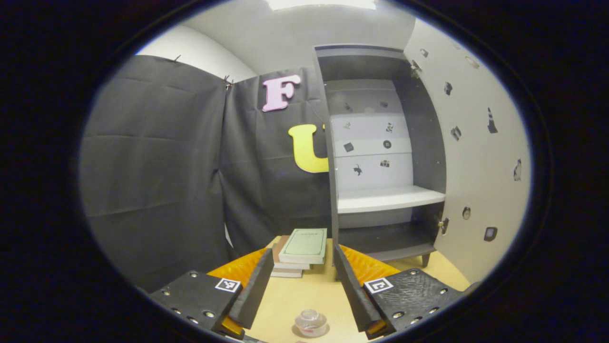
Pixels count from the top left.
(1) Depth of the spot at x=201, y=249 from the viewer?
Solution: Somewhere near 64.9 centimetres.
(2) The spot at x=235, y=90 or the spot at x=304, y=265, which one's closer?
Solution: Going with the spot at x=304, y=265.
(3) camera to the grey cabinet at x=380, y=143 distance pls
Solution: Roughly 61.1 centimetres.
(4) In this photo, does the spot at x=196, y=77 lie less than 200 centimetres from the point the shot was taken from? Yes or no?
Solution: Yes.
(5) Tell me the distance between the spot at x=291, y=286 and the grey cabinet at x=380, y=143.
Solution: About 76.2 centimetres, straight-line.
